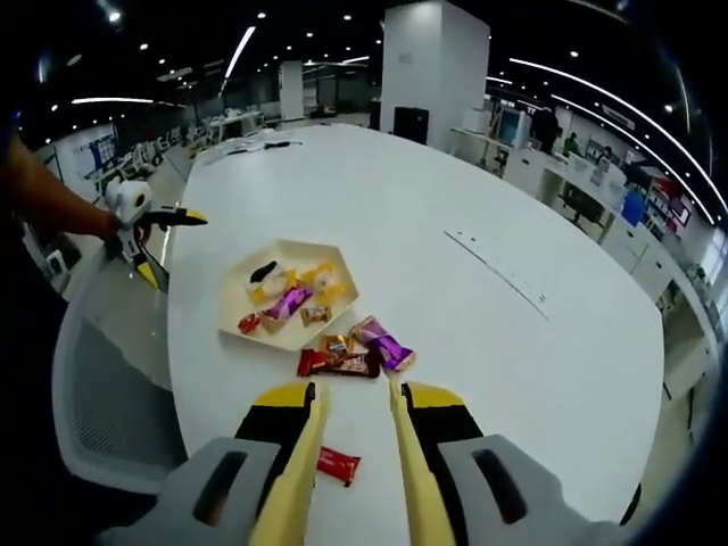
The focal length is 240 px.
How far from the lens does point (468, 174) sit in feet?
2.74

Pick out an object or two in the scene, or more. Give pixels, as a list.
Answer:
- mesh chair (102,387)

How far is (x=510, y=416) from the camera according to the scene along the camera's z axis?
222mm

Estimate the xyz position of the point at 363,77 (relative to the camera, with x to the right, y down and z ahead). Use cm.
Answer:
(8.4, -475.7, 423.1)

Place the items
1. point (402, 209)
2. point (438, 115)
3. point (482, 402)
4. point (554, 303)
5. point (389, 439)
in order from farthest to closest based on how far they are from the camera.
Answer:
point (438, 115), point (402, 209), point (554, 303), point (482, 402), point (389, 439)

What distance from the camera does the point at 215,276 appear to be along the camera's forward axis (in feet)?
1.27

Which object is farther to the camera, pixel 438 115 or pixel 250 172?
pixel 438 115

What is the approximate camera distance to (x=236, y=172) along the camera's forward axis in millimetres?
816

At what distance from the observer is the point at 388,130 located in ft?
9.40

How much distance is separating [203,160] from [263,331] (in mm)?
1277

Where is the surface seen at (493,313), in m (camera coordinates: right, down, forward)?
(0.216, 0.057, 0.345)

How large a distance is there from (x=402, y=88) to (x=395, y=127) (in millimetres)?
655

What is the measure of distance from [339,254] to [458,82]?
9.811 ft

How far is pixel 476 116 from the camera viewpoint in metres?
1.88

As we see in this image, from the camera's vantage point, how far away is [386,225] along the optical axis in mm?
514

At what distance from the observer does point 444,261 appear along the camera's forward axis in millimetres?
434

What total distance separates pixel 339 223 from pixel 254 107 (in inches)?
238.32

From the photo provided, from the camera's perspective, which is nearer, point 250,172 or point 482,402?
point 482,402
